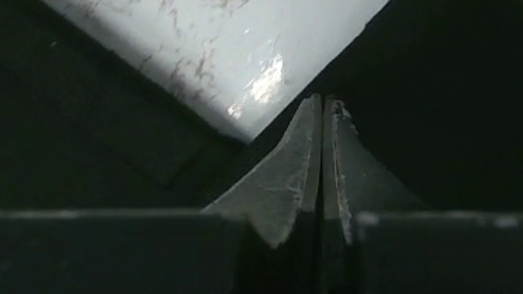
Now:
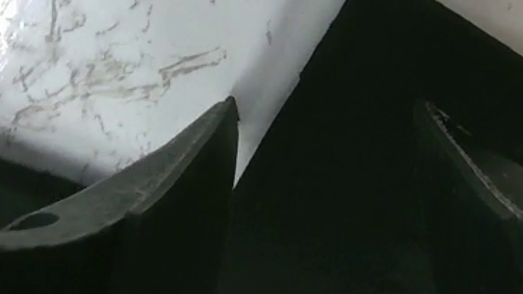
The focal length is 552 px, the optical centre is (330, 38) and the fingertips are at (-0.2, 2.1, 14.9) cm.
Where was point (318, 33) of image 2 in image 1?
out of view
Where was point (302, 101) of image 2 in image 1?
[364, 49]
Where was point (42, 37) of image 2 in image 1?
out of view
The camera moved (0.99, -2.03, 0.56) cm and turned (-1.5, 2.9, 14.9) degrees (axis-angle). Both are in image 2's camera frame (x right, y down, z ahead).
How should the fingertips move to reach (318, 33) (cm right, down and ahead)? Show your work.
Match in image 1: out of view, so can't triangulate
Depth by eye: about 14.6 cm
Right of the camera = (x - centre x) * depth / focal length = (318 - 330) * 14.6 / 552 = -0.3 cm
Down from the camera = (y - centre y) * depth / focal length = (33 - 38) * 14.6 / 552 = -0.1 cm
From the fingertips = (right, down, depth) - fingertips = (-0.3, -0.1, 14.6) - (-0.2, 2.1, 14.9) = (-0.1, -2.2, -0.3) cm
Would the fingertips close on that exact spot? maybe
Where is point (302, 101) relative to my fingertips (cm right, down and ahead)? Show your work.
Match in image 1: (364, 49)
Lens distortion: small
Without the rotation = (364, 49) rotated by (1.5, -2.9, -14.9) degrees = (336, 29)
Shift in y = 29 - 101 = -72 px
Pixels from centre = 29 - 38 = -9 px
Depth = (focal length * move down - pixels from centre * move ahead) / shift = (552 * (-2.03) - (-9) * 0.56) / (-72) = (-1120.56 - (-5.04)) / (-72) = -1115.52 / (-72) = 15.5 cm
Right of the camera = (x - centre x) * depth / focal length = (302 - 330) * 15.5 / 552 = -0.8 cm
Down from the camera = (y - centre y) * depth / focal length = (101 - 38) * 15.5 / 552 = 1.8 cm
From the fingertips = (right, down, depth) - fingertips = (-0.8, 1.8, 15.5) - (-0.2, 2.1, 14.9) = (-0.6, -0.3, 0.6) cm
Would the fingertips close on that exact spot? maybe
